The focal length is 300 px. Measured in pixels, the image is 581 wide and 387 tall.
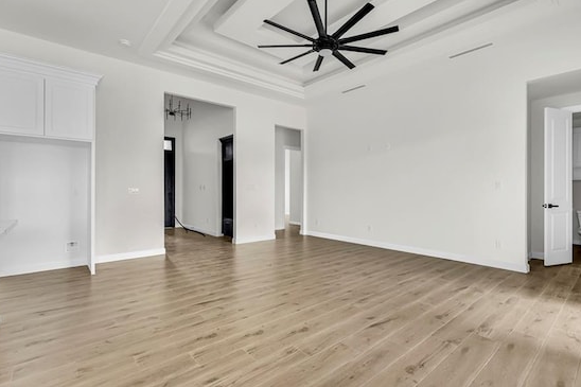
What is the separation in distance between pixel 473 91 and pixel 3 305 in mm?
6556

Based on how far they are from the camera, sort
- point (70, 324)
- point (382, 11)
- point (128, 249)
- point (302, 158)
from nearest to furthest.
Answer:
point (70, 324) < point (382, 11) < point (128, 249) < point (302, 158)

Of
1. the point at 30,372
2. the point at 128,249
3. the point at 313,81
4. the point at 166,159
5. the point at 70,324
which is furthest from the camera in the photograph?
the point at 166,159

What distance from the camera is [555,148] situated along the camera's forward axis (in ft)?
14.8

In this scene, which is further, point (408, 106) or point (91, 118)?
point (408, 106)

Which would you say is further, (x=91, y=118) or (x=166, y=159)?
(x=166, y=159)

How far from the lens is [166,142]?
9.08 metres

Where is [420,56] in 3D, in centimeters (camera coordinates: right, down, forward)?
(212, -224, 484)

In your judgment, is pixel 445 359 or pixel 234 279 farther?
pixel 234 279

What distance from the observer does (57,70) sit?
12.7 ft

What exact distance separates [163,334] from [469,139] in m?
4.94

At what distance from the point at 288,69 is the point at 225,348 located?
522cm

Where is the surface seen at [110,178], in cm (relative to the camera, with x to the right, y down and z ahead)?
(-286, -24, 485)

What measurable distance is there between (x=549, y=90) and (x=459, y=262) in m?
3.05

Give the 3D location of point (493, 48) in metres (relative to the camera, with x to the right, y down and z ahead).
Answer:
(3.02, -2.16, 4.39)

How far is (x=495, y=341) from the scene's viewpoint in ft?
7.64

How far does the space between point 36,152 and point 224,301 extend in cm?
346

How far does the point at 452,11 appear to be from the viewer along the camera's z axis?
3868 mm

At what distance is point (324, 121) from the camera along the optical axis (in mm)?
7194

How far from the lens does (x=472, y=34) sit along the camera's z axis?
13.5 ft

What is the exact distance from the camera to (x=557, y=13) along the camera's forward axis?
3.54 meters

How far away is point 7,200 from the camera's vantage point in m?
4.02

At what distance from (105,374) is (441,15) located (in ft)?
17.0
